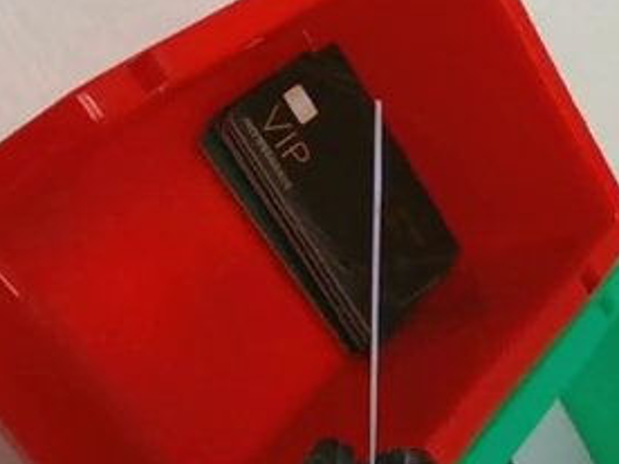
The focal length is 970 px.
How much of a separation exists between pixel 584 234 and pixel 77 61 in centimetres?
15.9

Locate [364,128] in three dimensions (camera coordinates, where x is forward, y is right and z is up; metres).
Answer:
(0.327, 0.019, 0.034)

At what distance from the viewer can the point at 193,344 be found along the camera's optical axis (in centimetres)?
28.6

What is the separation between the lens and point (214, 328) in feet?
0.956

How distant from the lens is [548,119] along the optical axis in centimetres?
29.0

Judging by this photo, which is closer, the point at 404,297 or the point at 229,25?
the point at 229,25

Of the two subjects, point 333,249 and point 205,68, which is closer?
point 205,68

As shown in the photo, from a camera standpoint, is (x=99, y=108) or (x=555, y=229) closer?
(x=99, y=108)

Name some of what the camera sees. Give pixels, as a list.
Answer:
- thin dark credit card (373, 249)

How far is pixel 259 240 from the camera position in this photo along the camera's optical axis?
1.006 ft

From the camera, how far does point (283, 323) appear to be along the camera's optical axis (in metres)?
0.306

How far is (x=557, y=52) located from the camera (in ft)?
1.378

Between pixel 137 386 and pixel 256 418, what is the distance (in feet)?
0.131

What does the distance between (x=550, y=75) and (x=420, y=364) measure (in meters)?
0.094

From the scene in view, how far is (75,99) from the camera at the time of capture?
0.658 ft

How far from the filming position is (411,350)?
11.73 inches

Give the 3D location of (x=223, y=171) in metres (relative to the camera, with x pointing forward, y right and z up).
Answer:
(0.301, -0.026, 0.018)

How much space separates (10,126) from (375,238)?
111mm
